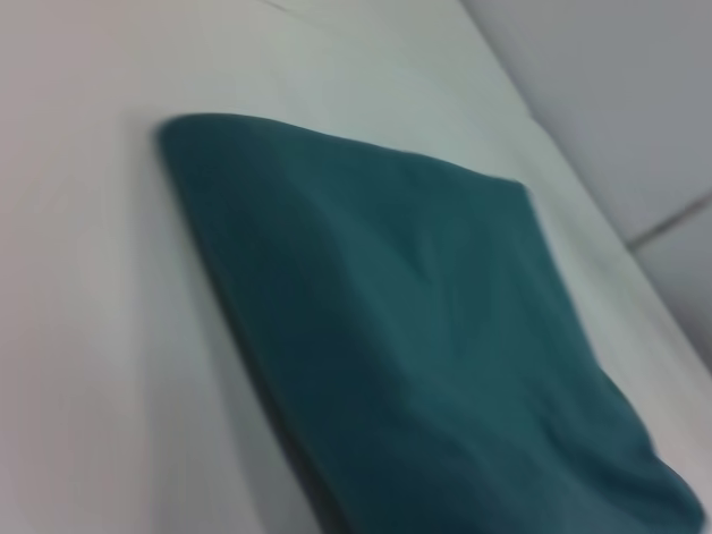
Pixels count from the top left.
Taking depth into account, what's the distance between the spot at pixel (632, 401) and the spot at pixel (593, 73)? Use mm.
Around 442 millimeters.
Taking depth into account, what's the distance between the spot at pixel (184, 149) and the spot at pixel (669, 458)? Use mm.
Around 408 millimeters.
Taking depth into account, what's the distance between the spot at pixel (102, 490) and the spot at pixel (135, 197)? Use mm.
Around 112 millimeters.
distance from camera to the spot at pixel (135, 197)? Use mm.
Around 251 millimeters.
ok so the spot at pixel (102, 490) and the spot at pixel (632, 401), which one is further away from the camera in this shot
The spot at pixel (632, 401).
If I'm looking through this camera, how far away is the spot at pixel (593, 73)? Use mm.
Around 803 millimeters.
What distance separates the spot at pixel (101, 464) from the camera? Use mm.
Around 180 millimeters.
